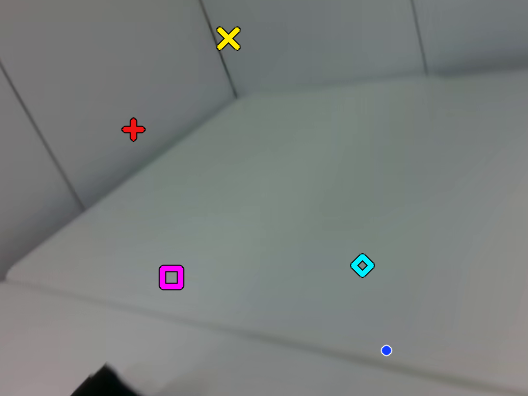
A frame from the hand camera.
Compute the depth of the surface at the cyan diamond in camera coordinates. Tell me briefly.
Somewhere near 54.3 centimetres.
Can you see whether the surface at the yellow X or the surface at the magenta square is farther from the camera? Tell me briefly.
The surface at the yellow X lies farther out.
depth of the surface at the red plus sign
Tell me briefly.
99.3 centimetres.
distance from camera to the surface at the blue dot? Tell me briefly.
Close to 44.1 centimetres.
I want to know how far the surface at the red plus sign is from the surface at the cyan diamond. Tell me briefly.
That's roughly 57.7 centimetres.
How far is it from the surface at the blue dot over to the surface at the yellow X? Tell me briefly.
My estimate is 77.1 centimetres.
